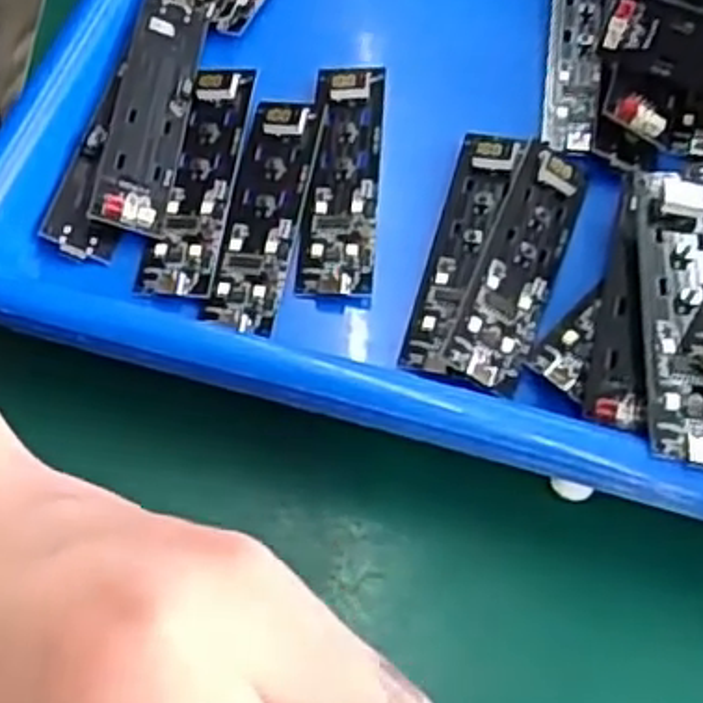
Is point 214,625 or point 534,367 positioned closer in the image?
point 214,625

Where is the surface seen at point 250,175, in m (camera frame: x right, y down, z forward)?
(-0.032, -0.056, 0.324)

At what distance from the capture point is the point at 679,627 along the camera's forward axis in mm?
295

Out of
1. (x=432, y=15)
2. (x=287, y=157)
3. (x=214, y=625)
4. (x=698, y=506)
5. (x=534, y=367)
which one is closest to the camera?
(x=214, y=625)

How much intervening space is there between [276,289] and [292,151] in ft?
0.17

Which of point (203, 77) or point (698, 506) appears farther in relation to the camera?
point (203, 77)

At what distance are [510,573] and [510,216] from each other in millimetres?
105

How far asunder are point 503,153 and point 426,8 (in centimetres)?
11.0

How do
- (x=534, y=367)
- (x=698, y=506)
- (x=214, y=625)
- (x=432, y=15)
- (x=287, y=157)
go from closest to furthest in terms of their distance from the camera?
(x=214, y=625) → (x=698, y=506) → (x=534, y=367) → (x=287, y=157) → (x=432, y=15)

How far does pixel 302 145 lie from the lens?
0.33 metres

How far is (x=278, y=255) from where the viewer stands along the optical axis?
12.17 inches

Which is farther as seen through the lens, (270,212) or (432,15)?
(432,15)

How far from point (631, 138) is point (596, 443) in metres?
0.13

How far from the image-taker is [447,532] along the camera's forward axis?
0.30 metres

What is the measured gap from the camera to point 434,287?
0.31 m

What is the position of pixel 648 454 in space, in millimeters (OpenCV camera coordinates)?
(72, 25, 261)

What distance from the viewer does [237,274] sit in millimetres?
307

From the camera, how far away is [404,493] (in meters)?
0.30

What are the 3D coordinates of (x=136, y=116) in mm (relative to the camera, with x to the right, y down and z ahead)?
(-69, -76, 326)

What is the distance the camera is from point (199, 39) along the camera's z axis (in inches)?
13.73

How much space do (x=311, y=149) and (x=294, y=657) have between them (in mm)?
205

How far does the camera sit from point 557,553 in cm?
29.9
